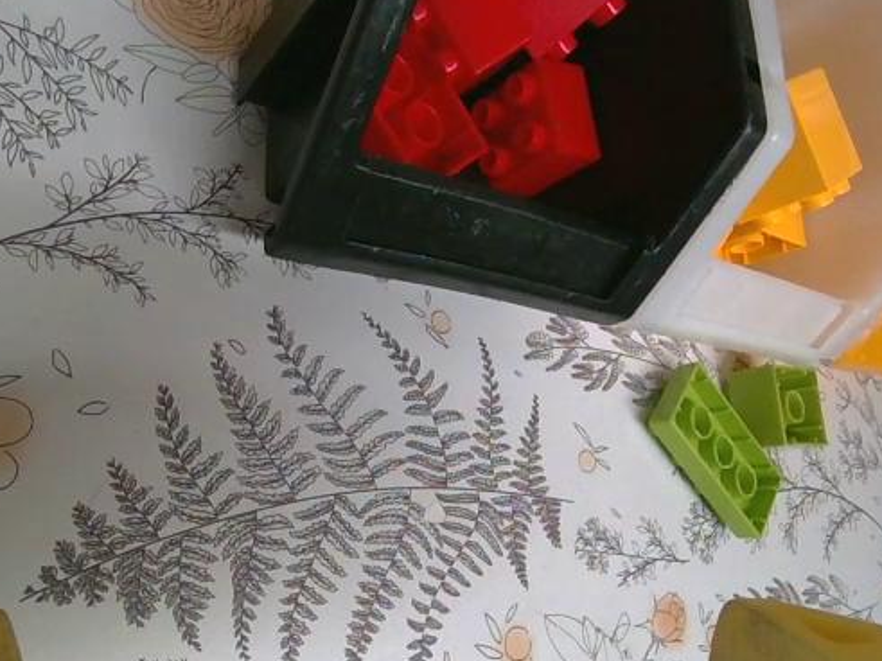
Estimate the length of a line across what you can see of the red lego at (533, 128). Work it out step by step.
Real span ≈ 3.8 cm
Opposite edges: (522, 68), (545, 186)
Apparent span = √((545 - 522)² + (186 - 68)²) = 120 px
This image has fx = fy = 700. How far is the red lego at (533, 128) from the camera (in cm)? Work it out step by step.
Distance from the camera = focal length · real span / apparent span = 700 · 3.8 / 120 = 22.2 cm
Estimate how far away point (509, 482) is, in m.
0.219
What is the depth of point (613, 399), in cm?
25.1
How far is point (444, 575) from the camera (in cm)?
20.0
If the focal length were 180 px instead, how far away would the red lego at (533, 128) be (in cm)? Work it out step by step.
Distance from the camera = focal length · real span / apparent span = 180 · 3.8 / 120 = 5.7 cm
